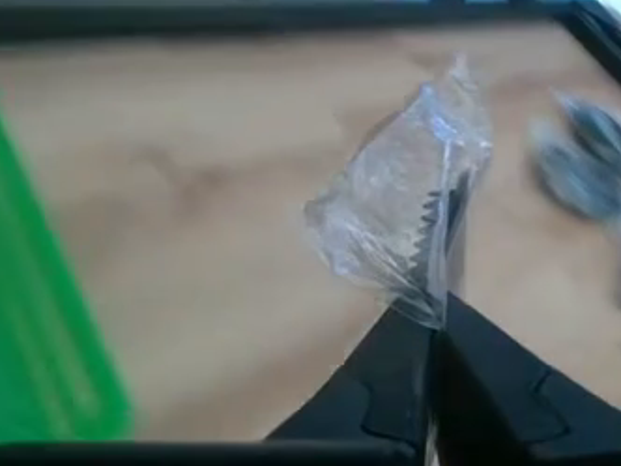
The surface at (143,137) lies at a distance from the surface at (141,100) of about 2.7 centimetres.
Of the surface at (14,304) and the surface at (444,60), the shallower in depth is the surface at (14,304).
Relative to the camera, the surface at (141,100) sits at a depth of 33.5 centimetres.
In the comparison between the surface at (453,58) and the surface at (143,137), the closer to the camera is the surface at (143,137).
